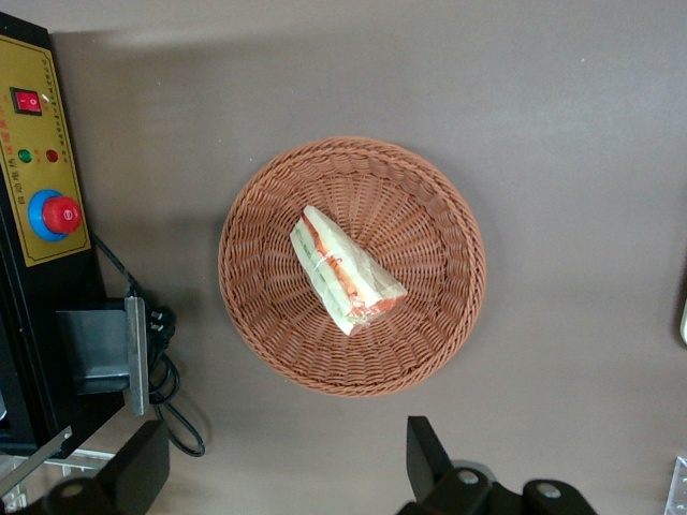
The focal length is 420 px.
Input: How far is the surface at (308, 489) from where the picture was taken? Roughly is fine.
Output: 23 inches
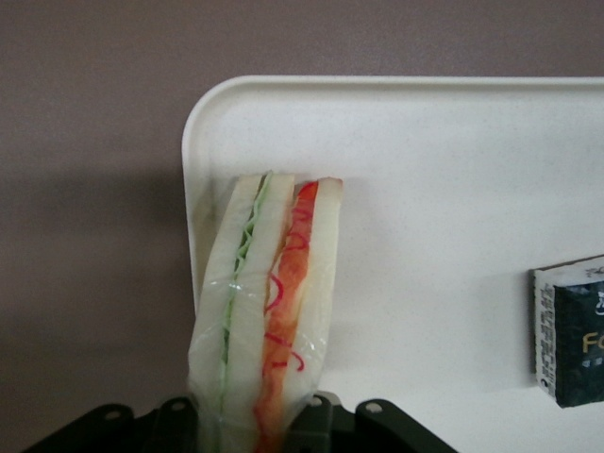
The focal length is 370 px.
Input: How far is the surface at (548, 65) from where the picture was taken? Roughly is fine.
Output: 7 inches
